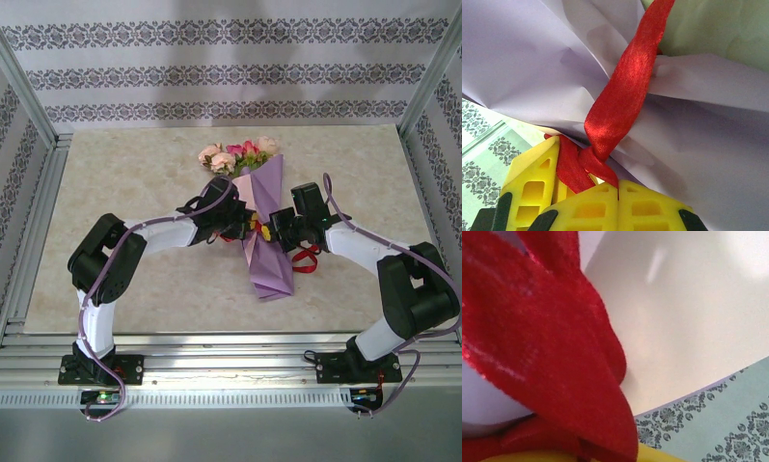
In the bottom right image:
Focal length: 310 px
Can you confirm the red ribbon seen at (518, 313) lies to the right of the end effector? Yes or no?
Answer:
no
